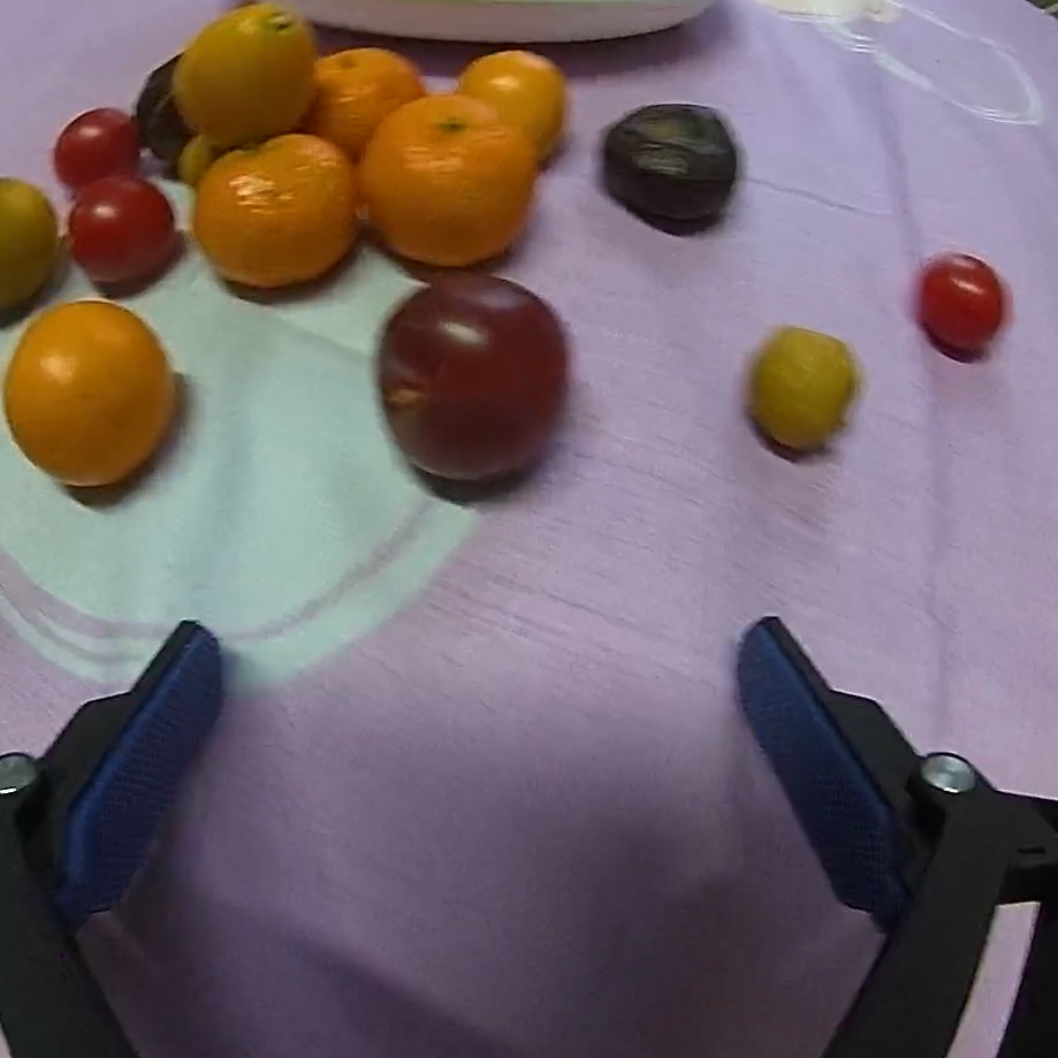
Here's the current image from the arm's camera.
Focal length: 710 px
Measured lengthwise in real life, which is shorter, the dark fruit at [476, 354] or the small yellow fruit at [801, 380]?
small yellow fruit
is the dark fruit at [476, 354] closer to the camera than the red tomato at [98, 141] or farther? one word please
closer
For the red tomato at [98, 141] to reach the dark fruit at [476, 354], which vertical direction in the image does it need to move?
down
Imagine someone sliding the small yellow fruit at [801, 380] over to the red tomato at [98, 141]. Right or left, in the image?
left
